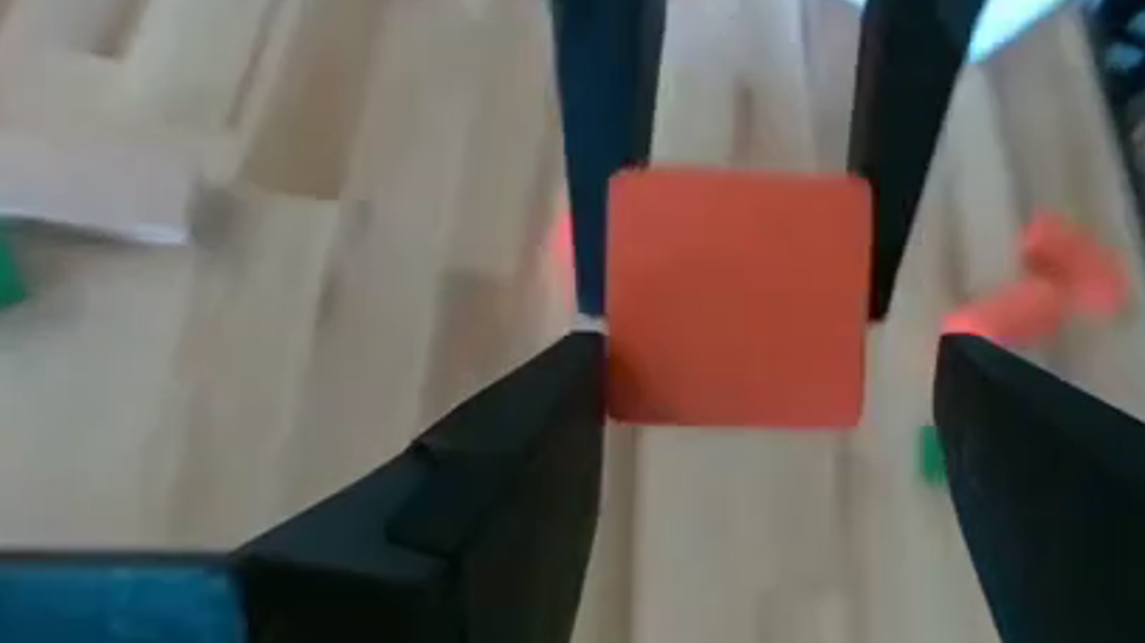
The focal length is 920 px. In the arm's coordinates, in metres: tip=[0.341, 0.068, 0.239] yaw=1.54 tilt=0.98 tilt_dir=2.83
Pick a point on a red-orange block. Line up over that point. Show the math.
Red-orange block: at (734, 243)
Spot straight below the gripper: (789, 379)
Offset right in the picture ≈ -0.010 m
Offset up in the picture ≈ 0.012 m
Picture right, in the arm's axes = (cos(yaw), sin(yaw)) = (cos(1.54), sin(1.54)) = (0.031, 1.000)
Picture up, in the arm's axes = (-sin(yaw), cos(yaw)) = (-1.000, 0.031)
Move = offset right × picture right + offset up × picture up = -0.010 × (0.031, 1.000) + 0.012 × (-1.000, 0.031) = (-0.012, -0.010) m
Goal = tip + move = (0.341, 0.068) + (-0.012, -0.010) = (0.329, 0.058) m
Distance to move = √((-0.012)² + (-0.010)²) = 0.016 m
Lined up to begin with (within 0.02 m)? 0.016 < 0.02, so yes
